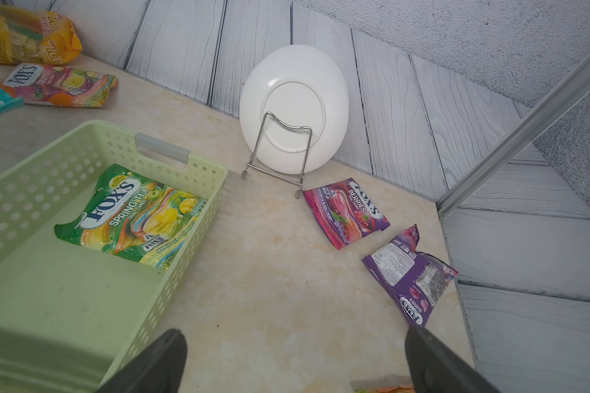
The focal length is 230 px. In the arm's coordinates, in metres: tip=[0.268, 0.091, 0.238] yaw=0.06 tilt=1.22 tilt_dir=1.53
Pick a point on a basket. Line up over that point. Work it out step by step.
Basket: pixel (68, 306)
Spot straight below the gripper: below the image
Error right in the image: about -0.207 m
Error up in the image: about 0.067 m
Image right, in the arm's axes = (cos(yaw), sin(yaw)) = (cos(0.06), sin(0.06)) = (0.998, 0.060)
Image up, in the arm's axes = (-sin(yaw), cos(yaw)) = (-0.060, 0.998)
Move = error right * image right + error up * image up = -0.207 * (0.998, 0.060) + 0.067 * (-0.060, 0.998) = (-0.211, 0.054) m
Target = tip + move = (0.268, 0.091) + (-0.211, 0.054) = (0.057, 0.145) m
Distance to move = sqrt((-0.211)^2 + 0.054^2) = 0.218 m
Lined up to begin with (within 0.02 m)? 0.218 >= 0.02, so no
